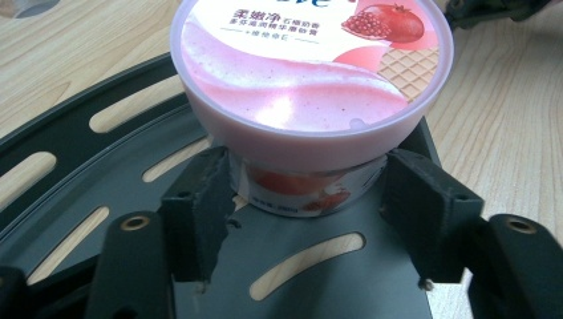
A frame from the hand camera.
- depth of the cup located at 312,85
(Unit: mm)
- 87 millimeters
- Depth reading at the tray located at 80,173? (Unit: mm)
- 147 millimeters
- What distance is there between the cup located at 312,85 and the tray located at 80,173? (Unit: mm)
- 131 millimeters
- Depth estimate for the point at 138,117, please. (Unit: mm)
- 155 millimeters
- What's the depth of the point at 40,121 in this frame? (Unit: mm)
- 122 millimeters
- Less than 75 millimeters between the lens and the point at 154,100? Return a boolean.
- false
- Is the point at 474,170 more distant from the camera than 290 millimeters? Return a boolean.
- false
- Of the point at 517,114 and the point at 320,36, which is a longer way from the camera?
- the point at 517,114
